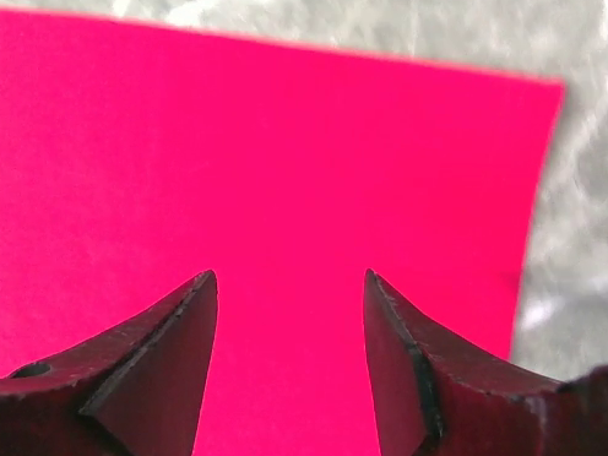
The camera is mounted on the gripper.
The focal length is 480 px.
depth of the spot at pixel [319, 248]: 23.1 cm.
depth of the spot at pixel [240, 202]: 24.0 cm.
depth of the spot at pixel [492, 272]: 21.0 cm.
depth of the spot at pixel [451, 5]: 19.9 cm.
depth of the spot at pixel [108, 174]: 26.0 cm.
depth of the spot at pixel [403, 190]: 21.6 cm.
